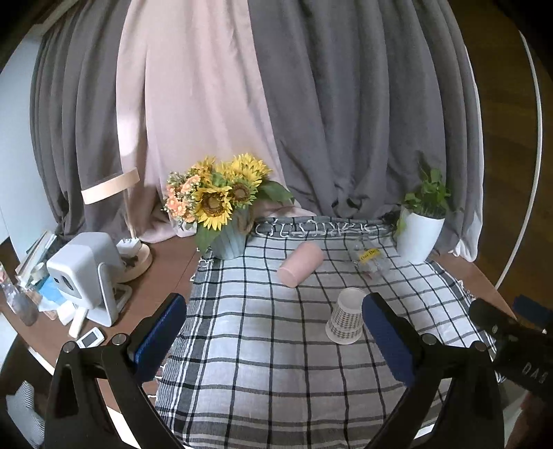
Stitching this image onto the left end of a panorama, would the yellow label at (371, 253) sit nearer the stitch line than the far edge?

yes

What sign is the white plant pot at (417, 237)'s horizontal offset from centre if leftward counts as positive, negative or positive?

negative

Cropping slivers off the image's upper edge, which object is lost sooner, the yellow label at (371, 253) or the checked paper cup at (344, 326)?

the yellow label

